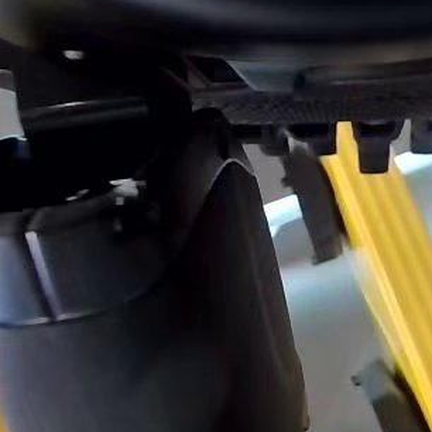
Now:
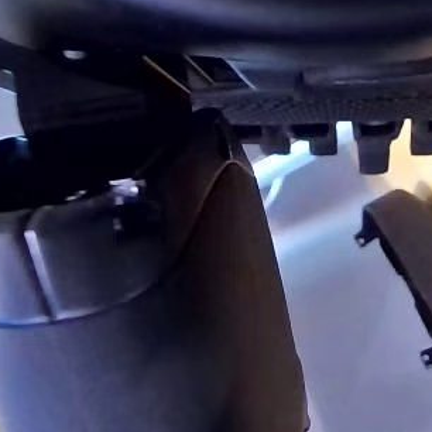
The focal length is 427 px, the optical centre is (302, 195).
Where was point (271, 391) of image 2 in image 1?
on the gripper
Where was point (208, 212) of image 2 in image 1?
on the gripper
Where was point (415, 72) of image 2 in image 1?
on the gripper
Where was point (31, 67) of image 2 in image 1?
on the gripper
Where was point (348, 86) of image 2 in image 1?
on the gripper
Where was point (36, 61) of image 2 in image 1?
on the gripper
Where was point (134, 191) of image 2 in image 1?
on the gripper
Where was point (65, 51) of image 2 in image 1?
on the gripper
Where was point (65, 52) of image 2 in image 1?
on the gripper
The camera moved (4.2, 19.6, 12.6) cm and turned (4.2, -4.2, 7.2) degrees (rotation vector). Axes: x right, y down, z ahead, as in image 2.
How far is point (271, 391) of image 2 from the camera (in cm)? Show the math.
In image 1: it moves with the camera, so can't triangulate
Estimated depth ≈ 7.5 cm
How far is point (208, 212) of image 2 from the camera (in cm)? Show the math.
In image 1: it moves with the camera, so can't triangulate
Estimated depth ≈ 6.2 cm
